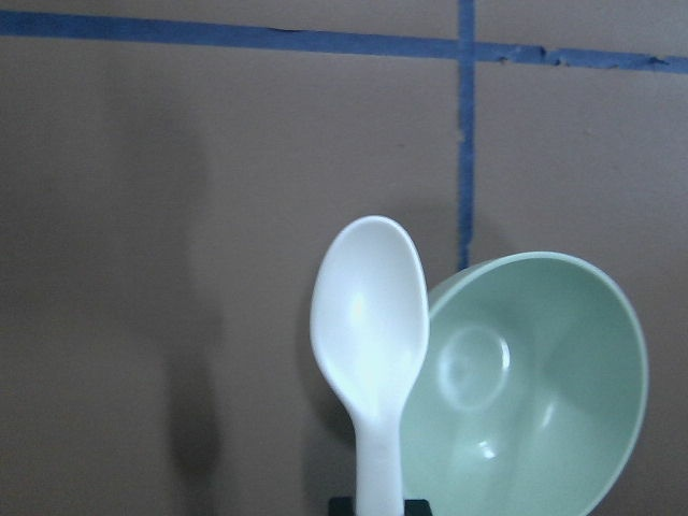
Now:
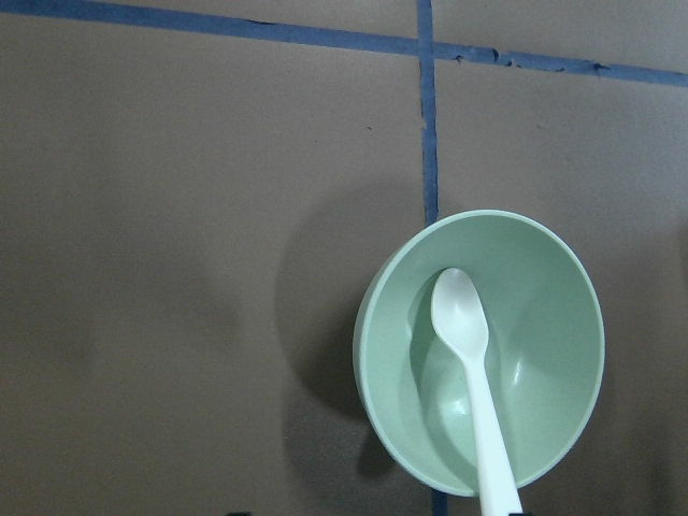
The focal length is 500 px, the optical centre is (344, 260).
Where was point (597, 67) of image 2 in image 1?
[653, 61]
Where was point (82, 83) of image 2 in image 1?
[90, 112]
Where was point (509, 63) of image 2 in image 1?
[557, 62]
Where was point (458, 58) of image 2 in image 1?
[502, 60]
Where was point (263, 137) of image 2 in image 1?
[288, 161]
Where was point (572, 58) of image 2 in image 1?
[627, 52]
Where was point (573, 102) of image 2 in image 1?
[625, 103]
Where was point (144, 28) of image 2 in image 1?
[154, 44]
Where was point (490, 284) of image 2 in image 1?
[526, 311]
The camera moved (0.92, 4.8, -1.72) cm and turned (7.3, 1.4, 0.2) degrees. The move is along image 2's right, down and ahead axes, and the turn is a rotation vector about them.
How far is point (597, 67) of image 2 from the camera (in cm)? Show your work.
Match in image 1: (653, 61)
Lens distortion: small
With the camera's turn undone = (653, 61) rotated by (-7.3, -1.4, -0.2) degrees = (624, 133)
Parallax in y = 133 - 67 = 66 px
Pixels from centre = 133 - 260 = -127 px
Depth = (focal length * move down - pixels from centre * move ahead) / parallax = (500 * 4.8 - (-127) * (-1.72)) / 66 = (2400 - 218.44) / 66 = 2181.56 / 66 = 33.1 cm
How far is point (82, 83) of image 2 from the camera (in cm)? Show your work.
Match in image 1: (90, 112)
Lens distortion: small
With the camera's turn undone = (90, 112) rotated by (-7.3, -1.4, -0.2) degrees = (82, 179)
Parallax in y = 179 - 83 = 96 px
Pixels from centre = 179 - 260 = -81 px
Depth = (focal length * move down - pixels from centre * move ahead) / parallax = (500 * 4.8 - (-81) * (-1.72)) / 96 = (2400 - 139.32) / 96 = 2260.68 / 96 = 23.5 cm
